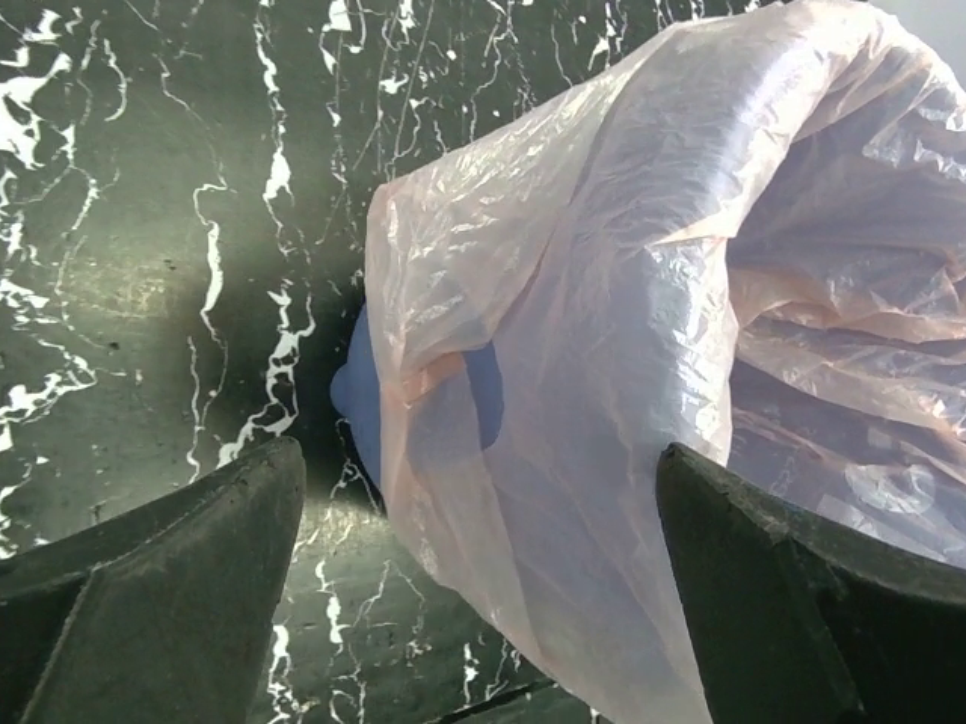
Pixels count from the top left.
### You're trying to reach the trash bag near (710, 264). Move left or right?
right

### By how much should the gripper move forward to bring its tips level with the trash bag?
0.035 m

